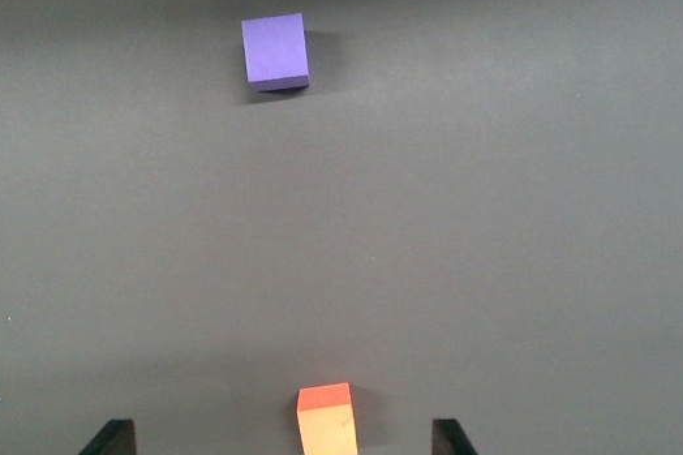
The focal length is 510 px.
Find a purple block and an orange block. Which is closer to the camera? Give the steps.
Purple block: pixel (273, 41), depth ≈ 51.3 cm
Orange block: pixel (325, 407), depth ≈ 56.9 cm
Comparison: 51.3 < 56.9
Closer to the camera: purple block
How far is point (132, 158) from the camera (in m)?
0.585
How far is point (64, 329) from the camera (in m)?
0.622
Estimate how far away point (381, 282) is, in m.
0.596
